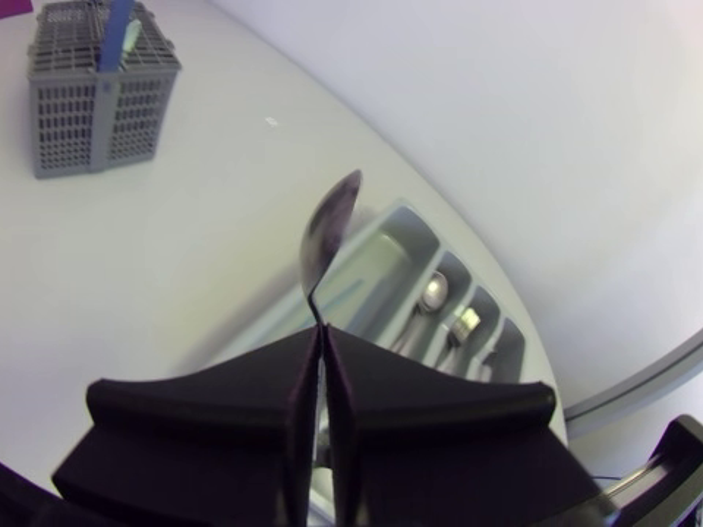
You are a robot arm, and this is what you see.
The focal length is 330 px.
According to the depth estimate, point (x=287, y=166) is 44.1 centimeters from the camera.
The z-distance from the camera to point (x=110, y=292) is 21.7 centimeters.
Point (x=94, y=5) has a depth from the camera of 20.9 centimeters.
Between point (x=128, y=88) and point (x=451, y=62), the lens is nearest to point (x=128, y=88).
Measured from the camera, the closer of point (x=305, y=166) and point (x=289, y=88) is point (x=305, y=166).
